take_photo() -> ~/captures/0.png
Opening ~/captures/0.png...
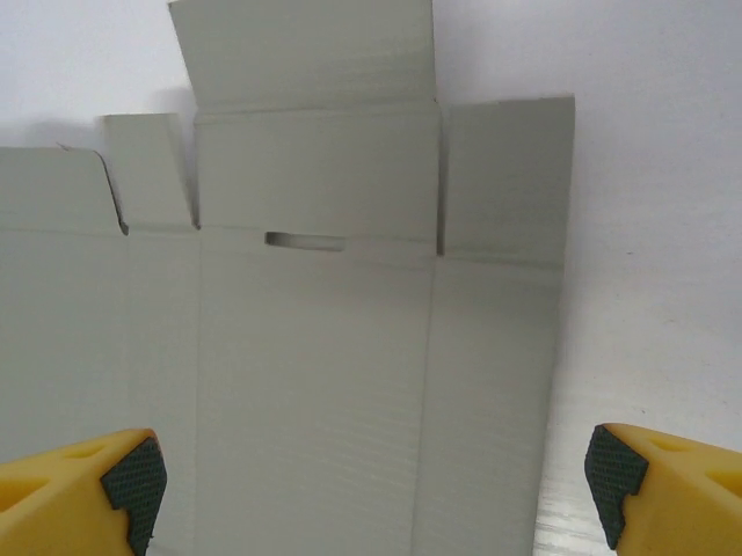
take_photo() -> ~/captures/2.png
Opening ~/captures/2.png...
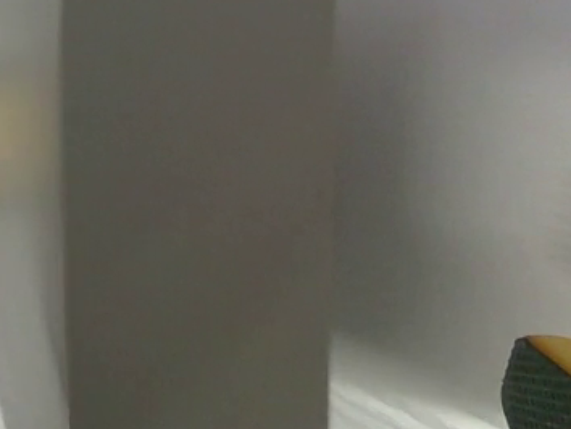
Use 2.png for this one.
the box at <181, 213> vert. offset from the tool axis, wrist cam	0.030 m up
